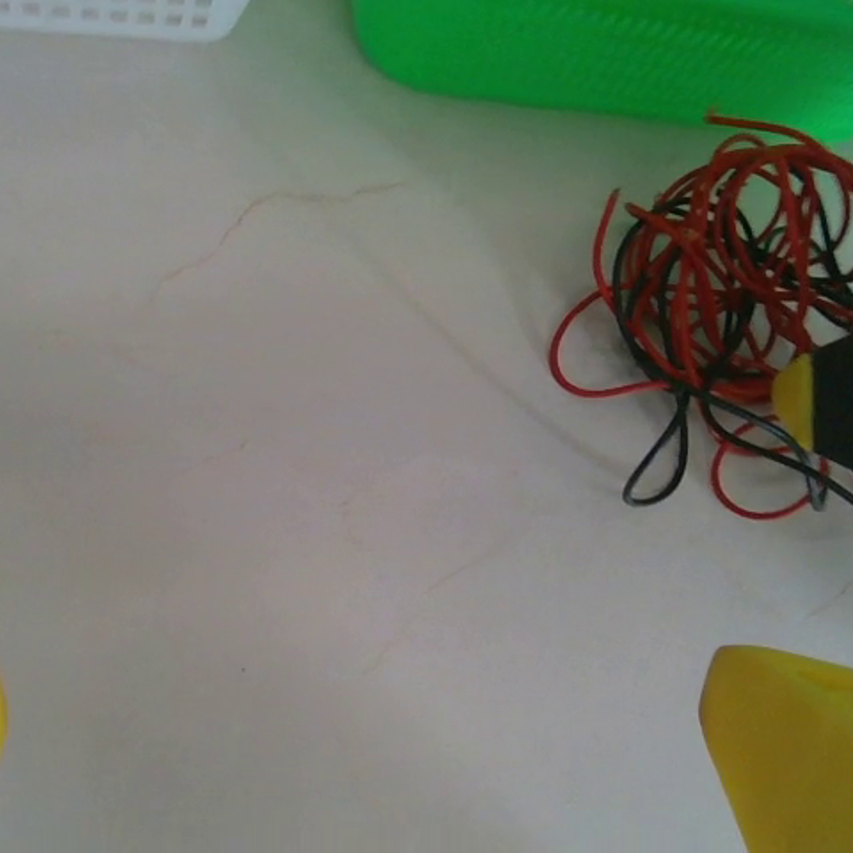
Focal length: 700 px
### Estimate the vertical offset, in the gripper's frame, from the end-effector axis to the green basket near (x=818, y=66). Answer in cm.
8 centimeters up

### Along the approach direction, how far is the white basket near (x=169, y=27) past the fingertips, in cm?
About 25 centimeters

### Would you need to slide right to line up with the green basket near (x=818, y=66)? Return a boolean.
True

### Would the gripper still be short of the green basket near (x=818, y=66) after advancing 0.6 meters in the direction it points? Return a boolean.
False

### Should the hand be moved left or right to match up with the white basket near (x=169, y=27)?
Left

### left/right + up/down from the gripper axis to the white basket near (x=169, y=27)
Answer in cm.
7 centimeters left; 10 centimeters up

